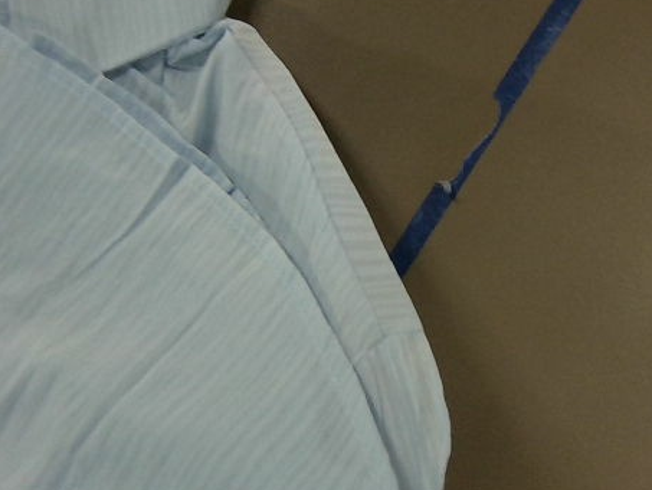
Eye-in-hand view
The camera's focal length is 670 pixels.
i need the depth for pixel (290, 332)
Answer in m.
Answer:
Somewhere near 0.239m.
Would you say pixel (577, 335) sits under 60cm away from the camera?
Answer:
Yes
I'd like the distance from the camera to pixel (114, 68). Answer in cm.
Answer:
The camera is 28.1cm from pixel (114, 68).
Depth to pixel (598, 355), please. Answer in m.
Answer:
I'd say 0.268m.
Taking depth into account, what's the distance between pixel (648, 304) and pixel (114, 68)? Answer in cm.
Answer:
roughly 24.0cm
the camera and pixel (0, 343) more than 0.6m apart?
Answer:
No
